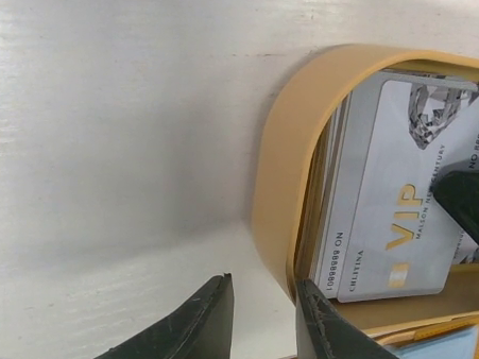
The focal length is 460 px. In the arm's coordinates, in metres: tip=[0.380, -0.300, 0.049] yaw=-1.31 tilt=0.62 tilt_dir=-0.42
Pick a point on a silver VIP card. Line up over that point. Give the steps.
Silver VIP card: pixel (433, 124)
Where the gripper would land: (226, 236)
Gap right in the picture ≈ 0.073 m
Gap up in the picture ≈ 0.044 m
Picture right, in the arm's axes = (cos(yaw), sin(yaw)) = (cos(-1.31), sin(-1.31)) = (0.258, -0.966)
Picture up, in the arm's axes = (-sin(yaw), cos(yaw)) = (0.966, 0.258)
Move = gap right · picture right + gap up · picture up = 0.073 · (0.258, -0.966) + 0.044 · (0.966, 0.258) = (0.061, -0.059) m
Goal = tip + move = (0.380, -0.300) + (0.061, -0.059) = (0.441, -0.359) m
Distance to move = √(0.061² + (-0.059)²) = 0.085 m
Lined up before moving (within 0.02 m)? 0.085 ≥ 0.02, so no
